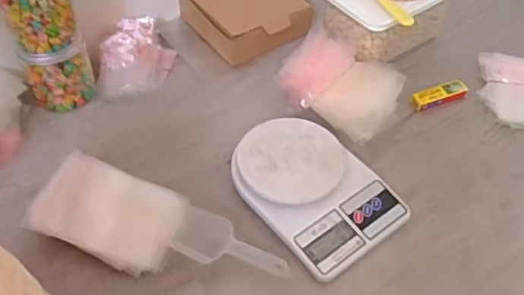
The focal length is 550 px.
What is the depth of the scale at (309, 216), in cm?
70.0
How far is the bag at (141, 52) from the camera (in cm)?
85.0
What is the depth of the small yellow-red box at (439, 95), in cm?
83.0
